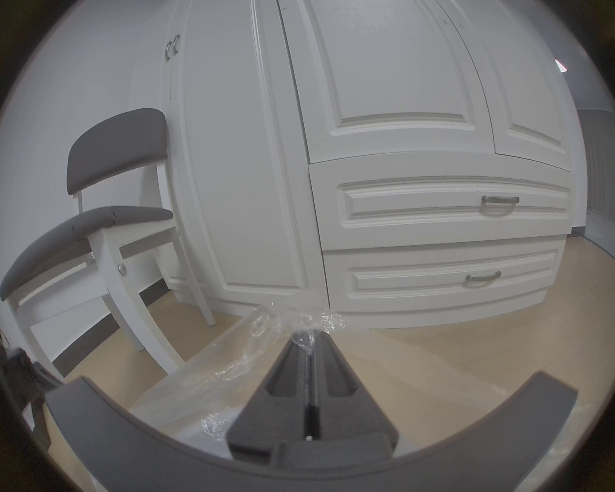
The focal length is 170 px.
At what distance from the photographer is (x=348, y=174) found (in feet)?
0.945

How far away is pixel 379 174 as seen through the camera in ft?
0.894

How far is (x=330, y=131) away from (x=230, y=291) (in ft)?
1.740

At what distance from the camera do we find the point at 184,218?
1.499ft

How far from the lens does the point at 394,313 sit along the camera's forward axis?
391 mm

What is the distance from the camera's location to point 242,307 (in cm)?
54.4

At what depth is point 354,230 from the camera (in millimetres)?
325

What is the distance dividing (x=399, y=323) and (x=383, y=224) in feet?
0.956

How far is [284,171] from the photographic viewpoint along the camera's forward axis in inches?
12.87

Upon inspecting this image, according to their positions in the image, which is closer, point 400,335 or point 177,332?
point 400,335

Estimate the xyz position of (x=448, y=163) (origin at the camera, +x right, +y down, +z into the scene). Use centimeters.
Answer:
(25.6, -15.1, 22.7)

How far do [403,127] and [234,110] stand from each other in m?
0.359

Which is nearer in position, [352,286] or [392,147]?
[392,147]

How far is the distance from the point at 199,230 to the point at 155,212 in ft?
0.658

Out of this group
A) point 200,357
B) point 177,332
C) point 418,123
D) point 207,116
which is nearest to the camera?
point 418,123

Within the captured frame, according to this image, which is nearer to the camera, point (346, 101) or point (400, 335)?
point (346, 101)

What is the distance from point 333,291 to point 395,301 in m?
0.157

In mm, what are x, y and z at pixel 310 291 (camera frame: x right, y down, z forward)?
(9, 117, 421)

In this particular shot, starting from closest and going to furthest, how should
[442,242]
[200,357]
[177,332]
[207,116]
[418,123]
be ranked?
[418,123]
[442,242]
[207,116]
[200,357]
[177,332]

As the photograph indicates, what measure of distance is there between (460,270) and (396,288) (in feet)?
0.524

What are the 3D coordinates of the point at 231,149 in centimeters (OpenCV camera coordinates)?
(-18.0, -22.8, 33.7)

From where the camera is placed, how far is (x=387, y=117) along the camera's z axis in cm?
23.8

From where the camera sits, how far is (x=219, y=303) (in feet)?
1.888
